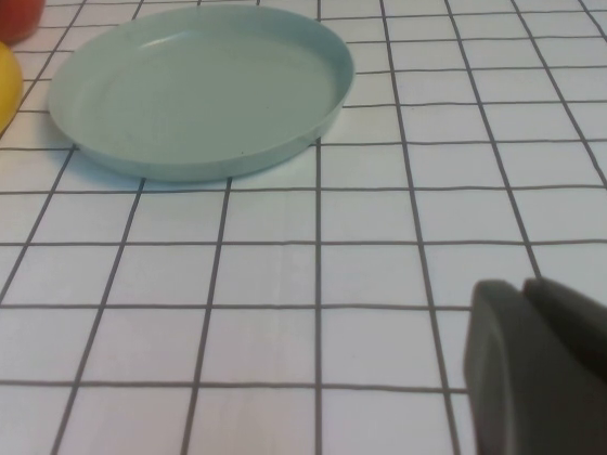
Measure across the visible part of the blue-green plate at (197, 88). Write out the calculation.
True size ≈ 18.2 cm
Opposite edges: (47, 100), (352, 87)
Apparent size = √((352 − 47)² + (100 − 87)²) = 305 px
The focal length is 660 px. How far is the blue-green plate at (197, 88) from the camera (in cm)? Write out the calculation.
Distance = focal length × true size / apparent size = 660 × 18.2 / 305 = 39.4 cm
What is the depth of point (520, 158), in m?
0.355
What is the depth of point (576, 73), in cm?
41.8
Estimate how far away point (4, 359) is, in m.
0.274
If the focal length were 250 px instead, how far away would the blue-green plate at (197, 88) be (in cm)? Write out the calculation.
Distance = focal length × true size / apparent size = 250 × 18.2 / 305 = 14.9 cm
